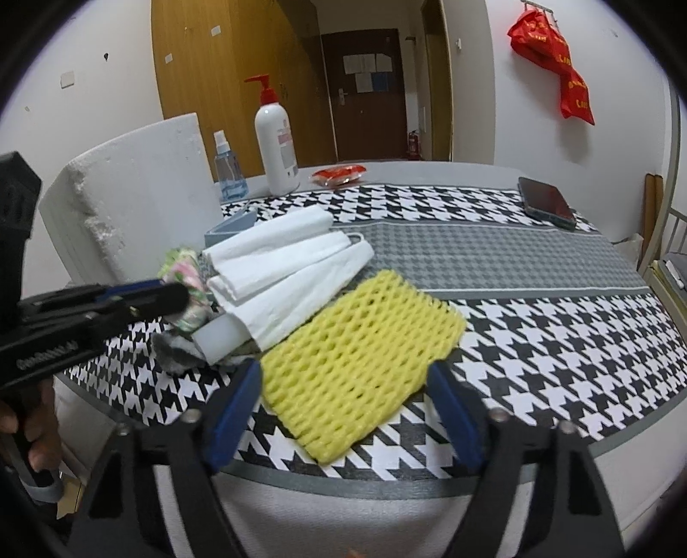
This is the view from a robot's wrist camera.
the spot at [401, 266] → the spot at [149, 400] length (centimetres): 21.6
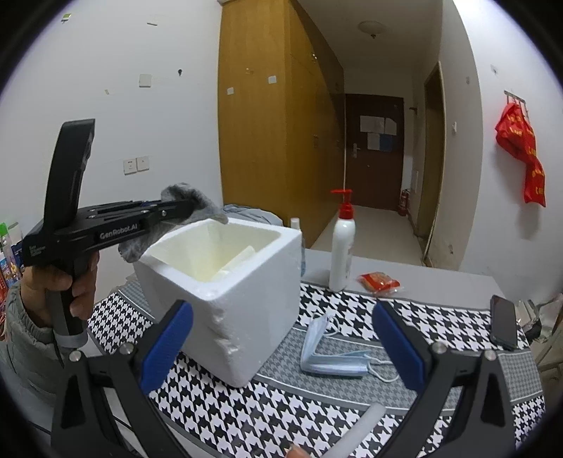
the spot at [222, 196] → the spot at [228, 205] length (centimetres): 9.4
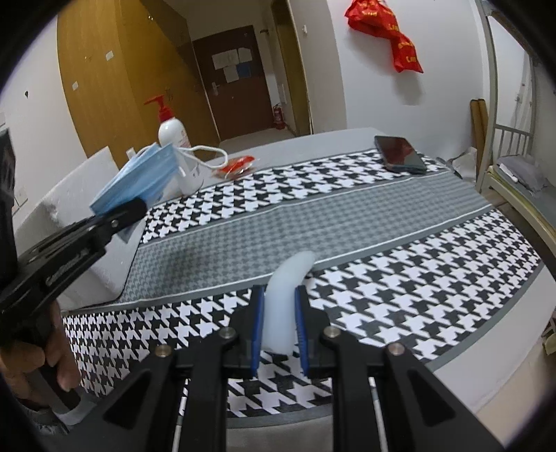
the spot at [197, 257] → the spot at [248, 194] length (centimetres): 13.3
